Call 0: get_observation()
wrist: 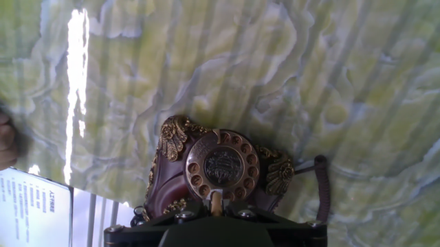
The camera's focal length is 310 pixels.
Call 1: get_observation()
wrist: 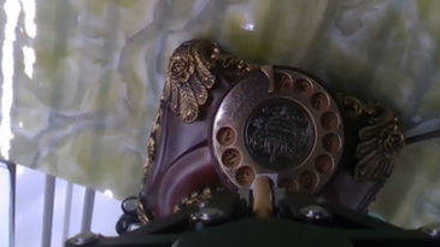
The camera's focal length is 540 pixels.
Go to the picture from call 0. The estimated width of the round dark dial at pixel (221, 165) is four centimetres.
